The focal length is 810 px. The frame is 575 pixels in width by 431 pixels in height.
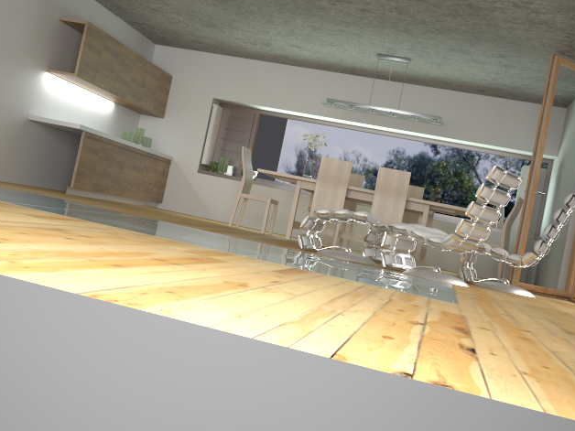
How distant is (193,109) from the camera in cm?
1206

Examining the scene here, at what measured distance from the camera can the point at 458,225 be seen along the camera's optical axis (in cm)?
650

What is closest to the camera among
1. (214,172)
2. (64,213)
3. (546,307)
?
(64,213)

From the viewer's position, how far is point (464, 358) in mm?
1990

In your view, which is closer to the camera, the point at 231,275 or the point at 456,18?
the point at 231,275

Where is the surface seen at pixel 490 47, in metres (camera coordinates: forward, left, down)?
(8.67, -2.13, -1.78)

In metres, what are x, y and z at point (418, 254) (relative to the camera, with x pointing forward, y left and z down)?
(9.29, -1.46, 0.43)

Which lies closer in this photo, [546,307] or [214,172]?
[546,307]

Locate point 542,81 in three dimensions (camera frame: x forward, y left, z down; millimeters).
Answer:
(9831, -3015, -1593)

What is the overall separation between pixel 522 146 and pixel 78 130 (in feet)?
19.4

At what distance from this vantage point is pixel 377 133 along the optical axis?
12.0 meters

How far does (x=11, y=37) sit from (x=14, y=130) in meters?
1.04

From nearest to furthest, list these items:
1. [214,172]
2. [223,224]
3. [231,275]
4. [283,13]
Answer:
[231,275] < [283,13] < [223,224] < [214,172]

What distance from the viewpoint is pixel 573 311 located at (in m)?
6.27

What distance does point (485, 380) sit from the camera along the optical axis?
170 centimetres

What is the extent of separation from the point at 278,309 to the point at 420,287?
289cm

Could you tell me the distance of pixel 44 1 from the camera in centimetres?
878

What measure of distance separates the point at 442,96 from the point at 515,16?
400 centimetres

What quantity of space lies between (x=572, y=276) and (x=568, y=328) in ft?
16.8

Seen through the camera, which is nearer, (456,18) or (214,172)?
(456,18)

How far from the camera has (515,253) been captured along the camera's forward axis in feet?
27.5

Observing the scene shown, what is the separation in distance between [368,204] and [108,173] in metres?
3.30

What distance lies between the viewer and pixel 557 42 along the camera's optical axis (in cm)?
803
